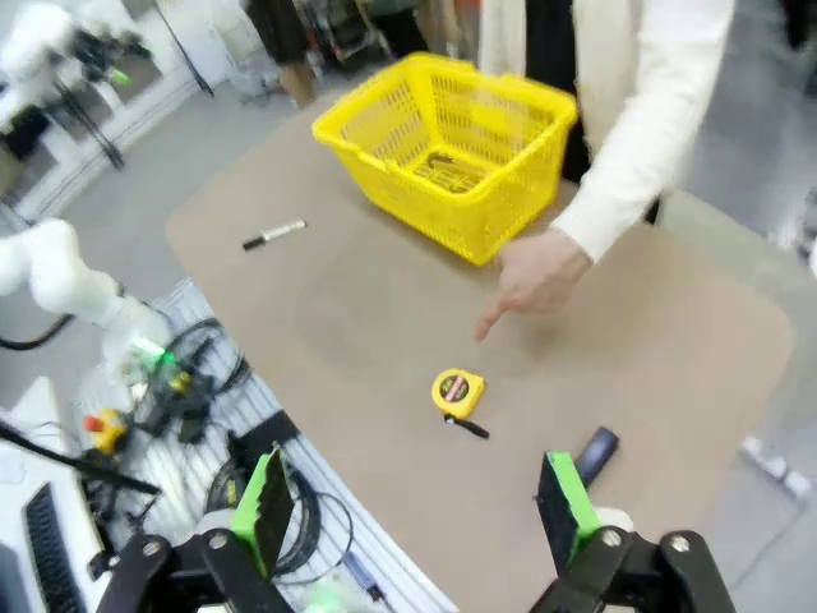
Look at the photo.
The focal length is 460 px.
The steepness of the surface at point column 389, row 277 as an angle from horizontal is 0 degrees.
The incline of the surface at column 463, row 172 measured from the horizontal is 1 degree.
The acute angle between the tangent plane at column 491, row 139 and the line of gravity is 7 degrees.
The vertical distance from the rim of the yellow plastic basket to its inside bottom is 18.3 cm.
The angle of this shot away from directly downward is 36 degrees.
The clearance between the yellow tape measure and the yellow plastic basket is 15.3 cm.
